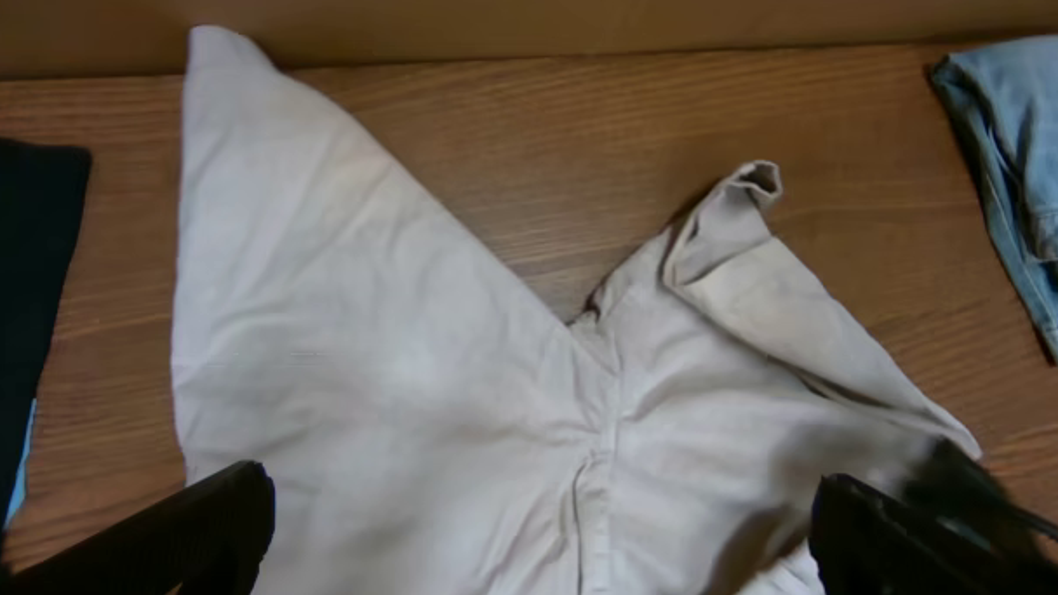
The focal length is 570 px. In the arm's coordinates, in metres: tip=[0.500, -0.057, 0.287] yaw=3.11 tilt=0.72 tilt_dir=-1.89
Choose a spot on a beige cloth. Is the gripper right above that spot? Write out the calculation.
Beige cloth: pixel (522, 460)
Going straight down, the gripper lands at: (436, 442)
Gap right in the picture ≈ 0.056 m
Gap up in the picture ≈ -0.010 m
Picture right, in the arm's axes = (cos(yaw), sin(yaw)) = (cos(3.11), sin(3.11)) = (-1.000, 0.032)
Picture up, in the arm's axes = (-sin(yaw), cos(yaw)) = (-0.032, -1.000)
Move = gap right × picture right + gap up × picture up = 0.056 × (-1.000, 0.032) + (-0.010) × (-0.032, -1.000) = (-0.056, 0.012) m
Target = tip + move = (0.500, -0.057) + (-0.056, 0.012) = (0.444, -0.045) m
Length of the move = √((-0.056)² + 0.012²) = 0.057 m
Lined up (within 0.02 m)? 0.057 ≥ 0.02, so no
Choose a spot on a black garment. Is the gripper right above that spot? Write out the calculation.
Black garment: pixel (35, 173)
Going straight down, the gripper lands at: (436, 442)
Gap right in the picture ≈ -0.248 m
Gap up in the picture ≈ 0.158 m
Picture right, in the arm's axes = (cos(yaw), sin(yaw)) = (cos(3.11), sin(3.11)) = (-1.000, 0.032)
Picture up, in the arm's axes = (-sin(yaw), cos(yaw)) = (-0.032, -1.000)
Move = gap right × picture right + gap up × picture up = -0.248 × (-1.000, 0.032) + 0.158 × (-0.032, -1.000) = (0.243, -0.166) m
Target = tip + move = (0.500, -0.057) + (0.243, -0.166) = (0.743, -0.223) m
Length of the move = √(0.243² + (-0.166)²) = 0.294 m
Lined up (within 0.02 m)? 0.294 ≥ 0.02, so no
